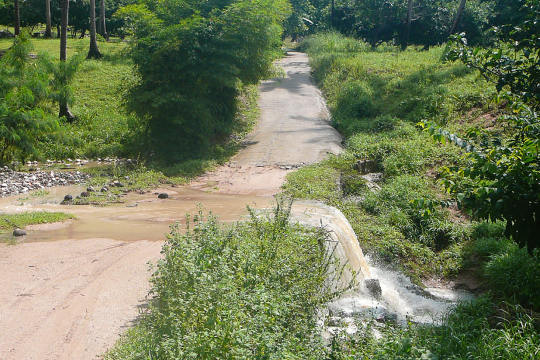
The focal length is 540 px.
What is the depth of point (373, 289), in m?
8.086
